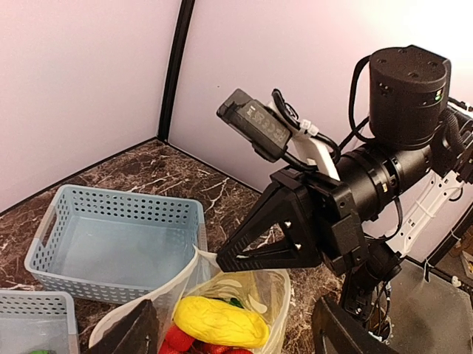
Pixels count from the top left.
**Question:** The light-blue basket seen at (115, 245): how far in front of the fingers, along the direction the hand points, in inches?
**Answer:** 11.8 inches

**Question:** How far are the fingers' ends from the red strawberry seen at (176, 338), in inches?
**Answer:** 8.1 inches

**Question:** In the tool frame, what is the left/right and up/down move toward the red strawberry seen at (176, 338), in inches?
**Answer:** left 2.5 inches; down 7.0 inches

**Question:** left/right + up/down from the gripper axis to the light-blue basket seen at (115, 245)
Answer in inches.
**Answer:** left 9.1 inches; down 8.7 inches

